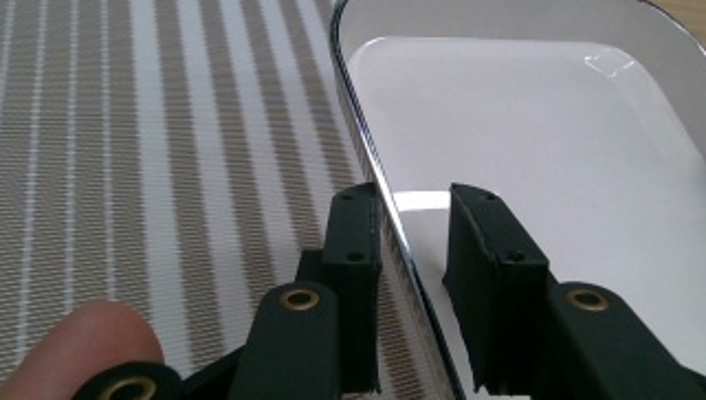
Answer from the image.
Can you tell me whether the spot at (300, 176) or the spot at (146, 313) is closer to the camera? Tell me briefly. Going with the spot at (146, 313).
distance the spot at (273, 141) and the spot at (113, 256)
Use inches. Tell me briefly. Roughly 3.3 inches.
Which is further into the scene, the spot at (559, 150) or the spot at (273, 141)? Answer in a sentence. The farther one is the spot at (273, 141).
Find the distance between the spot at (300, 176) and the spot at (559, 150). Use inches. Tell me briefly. Close to 4.4 inches.
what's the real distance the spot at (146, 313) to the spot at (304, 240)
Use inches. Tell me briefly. ~2.6 inches
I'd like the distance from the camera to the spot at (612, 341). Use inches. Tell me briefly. 2.3 inches, roughly.
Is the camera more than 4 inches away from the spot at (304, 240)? yes
